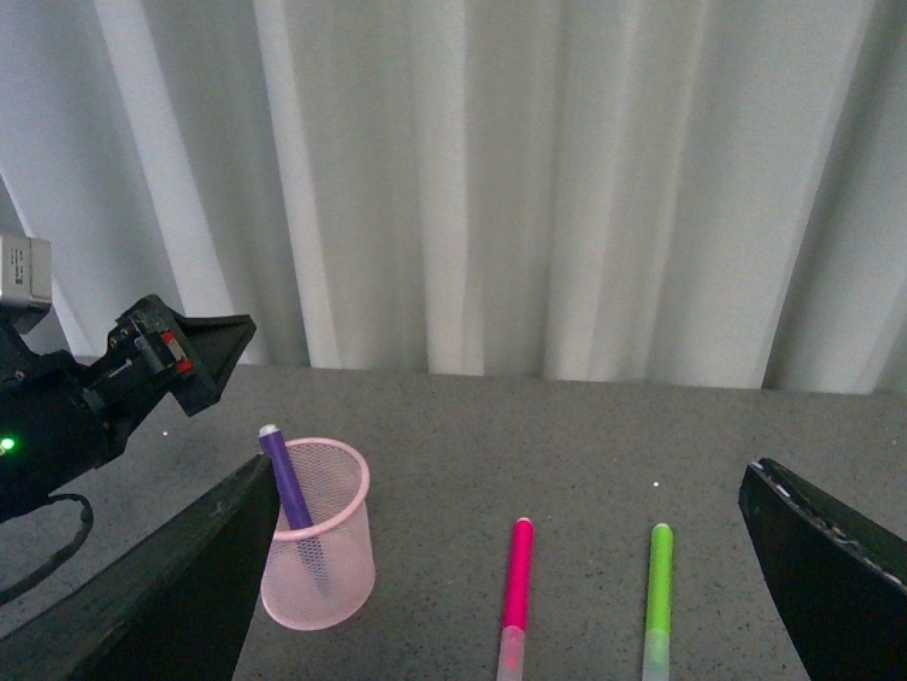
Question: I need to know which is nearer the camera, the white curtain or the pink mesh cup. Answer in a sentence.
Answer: The nearer one is the pink mesh cup.

